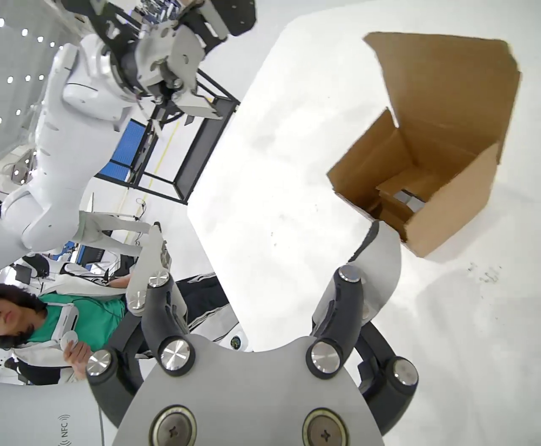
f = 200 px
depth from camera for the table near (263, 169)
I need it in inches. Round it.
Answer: It's about 17 inches away.
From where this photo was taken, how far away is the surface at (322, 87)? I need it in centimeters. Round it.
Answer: Somewhere near 35 centimeters.
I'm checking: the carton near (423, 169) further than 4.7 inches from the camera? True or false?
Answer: true
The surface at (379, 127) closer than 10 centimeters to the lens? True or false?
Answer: false
